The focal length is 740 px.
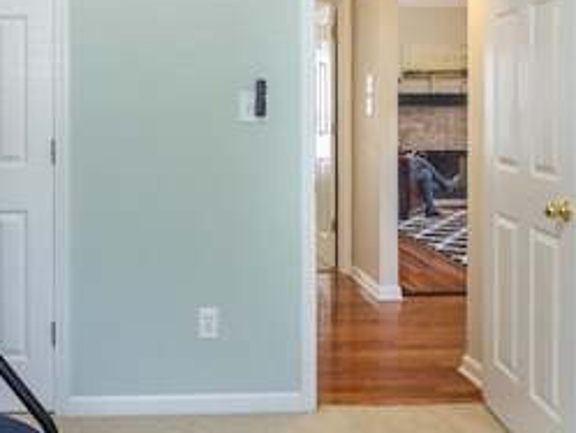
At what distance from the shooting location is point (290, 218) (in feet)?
9.80

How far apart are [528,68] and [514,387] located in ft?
3.76

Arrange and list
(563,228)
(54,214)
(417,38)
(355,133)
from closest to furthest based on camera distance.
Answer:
(563,228) → (54,214) → (355,133) → (417,38)

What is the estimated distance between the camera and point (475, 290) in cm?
349

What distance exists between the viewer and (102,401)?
9.66ft

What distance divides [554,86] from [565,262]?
0.55m

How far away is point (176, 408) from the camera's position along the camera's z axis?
298 cm

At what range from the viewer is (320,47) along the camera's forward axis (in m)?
5.76

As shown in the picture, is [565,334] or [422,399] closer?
[565,334]

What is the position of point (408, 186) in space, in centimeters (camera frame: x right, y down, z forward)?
(135, -38, 867)

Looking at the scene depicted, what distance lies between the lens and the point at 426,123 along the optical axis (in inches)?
370

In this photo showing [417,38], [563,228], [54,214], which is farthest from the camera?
[417,38]

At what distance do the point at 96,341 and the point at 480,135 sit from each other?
1868mm

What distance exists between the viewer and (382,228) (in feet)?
15.7

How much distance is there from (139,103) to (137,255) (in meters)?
0.60

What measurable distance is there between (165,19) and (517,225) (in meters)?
1.51

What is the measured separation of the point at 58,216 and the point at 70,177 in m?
0.16

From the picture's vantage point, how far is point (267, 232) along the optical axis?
2.98 metres

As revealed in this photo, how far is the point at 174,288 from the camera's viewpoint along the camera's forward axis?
294 centimetres

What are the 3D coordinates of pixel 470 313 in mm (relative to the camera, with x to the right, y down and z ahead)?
(821, 427, 3557)

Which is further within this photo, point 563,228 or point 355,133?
point 355,133

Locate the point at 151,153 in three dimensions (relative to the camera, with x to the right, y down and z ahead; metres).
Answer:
(-0.54, -0.25, 2.85)

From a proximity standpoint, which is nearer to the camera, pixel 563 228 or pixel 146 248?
pixel 563 228
